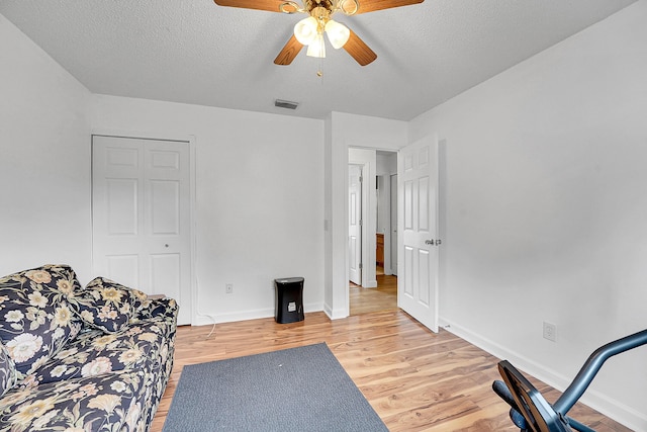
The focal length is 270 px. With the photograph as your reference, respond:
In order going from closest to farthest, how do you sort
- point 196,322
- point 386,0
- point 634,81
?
point 386,0 → point 634,81 → point 196,322

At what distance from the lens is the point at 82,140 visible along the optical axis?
2555 mm

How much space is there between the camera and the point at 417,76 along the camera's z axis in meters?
2.37

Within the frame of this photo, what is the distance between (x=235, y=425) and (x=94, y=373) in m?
0.81

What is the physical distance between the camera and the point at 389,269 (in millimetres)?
5586

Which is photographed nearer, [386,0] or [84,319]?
[386,0]

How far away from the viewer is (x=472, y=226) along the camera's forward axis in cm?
260

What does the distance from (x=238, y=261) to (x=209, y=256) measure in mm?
318

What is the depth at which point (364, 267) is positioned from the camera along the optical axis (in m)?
4.60

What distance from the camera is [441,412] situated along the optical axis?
1.70 meters

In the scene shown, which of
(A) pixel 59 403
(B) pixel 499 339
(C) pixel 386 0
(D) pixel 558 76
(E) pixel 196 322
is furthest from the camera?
(E) pixel 196 322

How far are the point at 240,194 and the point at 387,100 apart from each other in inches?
77.7

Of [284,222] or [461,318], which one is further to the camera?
[284,222]

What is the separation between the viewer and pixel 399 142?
11.5ft

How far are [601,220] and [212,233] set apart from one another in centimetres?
335

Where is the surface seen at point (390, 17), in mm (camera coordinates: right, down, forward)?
(420, -1238, 1659)

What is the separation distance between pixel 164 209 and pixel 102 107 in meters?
1.18

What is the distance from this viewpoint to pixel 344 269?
3248mm

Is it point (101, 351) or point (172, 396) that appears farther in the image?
point (172, 396)

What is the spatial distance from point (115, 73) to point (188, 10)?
4.00ft

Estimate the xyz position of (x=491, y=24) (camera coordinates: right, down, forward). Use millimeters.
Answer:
(1090, -1238, 1720)

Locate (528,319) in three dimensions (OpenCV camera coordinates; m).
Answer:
(1.63, 0.82, 2.12)

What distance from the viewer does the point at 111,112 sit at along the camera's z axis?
9.01ft
